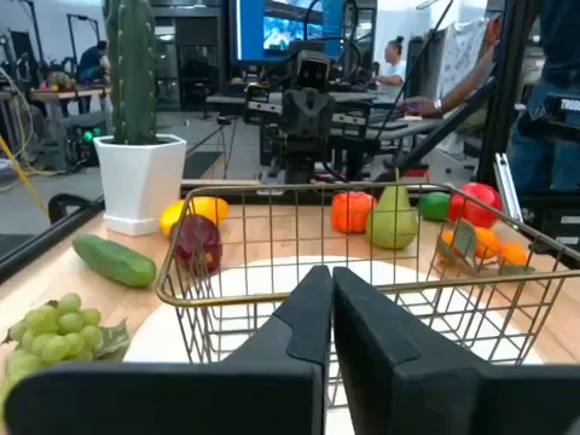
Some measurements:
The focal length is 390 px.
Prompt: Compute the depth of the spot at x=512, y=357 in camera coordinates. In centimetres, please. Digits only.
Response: 35

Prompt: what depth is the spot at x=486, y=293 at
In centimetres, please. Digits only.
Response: 46

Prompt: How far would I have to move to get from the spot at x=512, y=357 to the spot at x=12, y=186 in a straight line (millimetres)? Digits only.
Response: 4508

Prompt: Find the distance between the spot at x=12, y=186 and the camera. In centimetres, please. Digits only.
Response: 378

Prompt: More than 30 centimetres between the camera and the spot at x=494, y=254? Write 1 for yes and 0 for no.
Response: 1

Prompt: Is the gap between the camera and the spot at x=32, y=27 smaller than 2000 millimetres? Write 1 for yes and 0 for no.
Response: 0

